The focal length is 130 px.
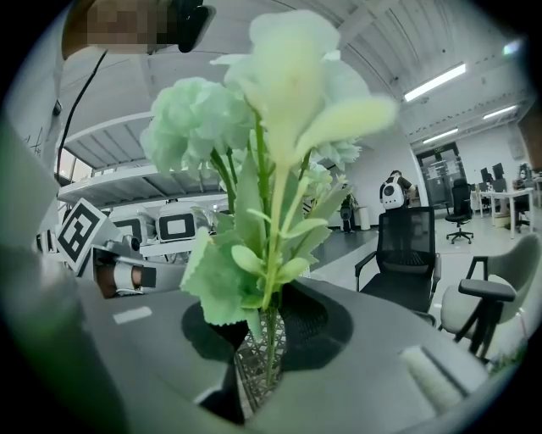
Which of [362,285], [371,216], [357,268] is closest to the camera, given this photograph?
[357,268]

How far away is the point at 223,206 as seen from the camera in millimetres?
856

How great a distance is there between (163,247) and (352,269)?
2.15 m

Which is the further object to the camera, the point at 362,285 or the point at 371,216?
the point at 371,216

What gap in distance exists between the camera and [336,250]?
2313mm

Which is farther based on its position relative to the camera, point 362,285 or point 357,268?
point 362,285

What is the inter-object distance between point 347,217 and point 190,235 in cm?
390.1

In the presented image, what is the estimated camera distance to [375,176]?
10.318 feet

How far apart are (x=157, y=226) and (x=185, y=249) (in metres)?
0.30

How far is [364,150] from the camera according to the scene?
3.27 metres

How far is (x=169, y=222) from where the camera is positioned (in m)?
0.66

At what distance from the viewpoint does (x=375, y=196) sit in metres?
3.22

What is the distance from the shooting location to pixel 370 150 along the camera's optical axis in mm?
3129

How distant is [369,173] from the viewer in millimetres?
3276

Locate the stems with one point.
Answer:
(269,339)

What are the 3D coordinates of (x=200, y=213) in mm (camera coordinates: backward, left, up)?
(-756, 459, -2)

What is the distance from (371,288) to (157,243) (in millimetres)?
1493

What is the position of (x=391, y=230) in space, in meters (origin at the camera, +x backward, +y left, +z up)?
(-0.842, -1.002, -0.152)
